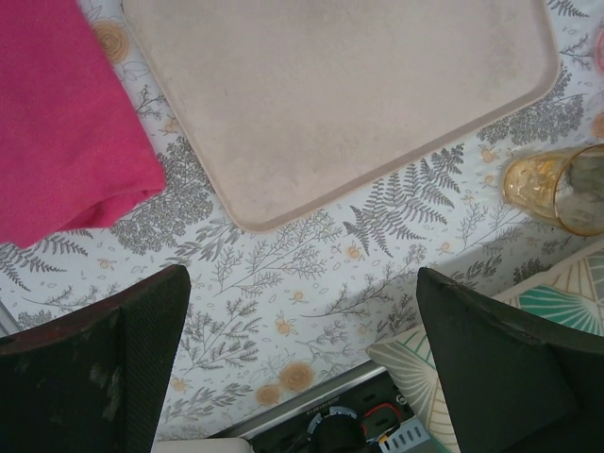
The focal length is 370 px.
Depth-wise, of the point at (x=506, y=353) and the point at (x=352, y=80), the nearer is the point at (x=506, y=353).
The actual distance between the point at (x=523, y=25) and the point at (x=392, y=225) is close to 245 mm.
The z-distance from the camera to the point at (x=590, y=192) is 384 mm.
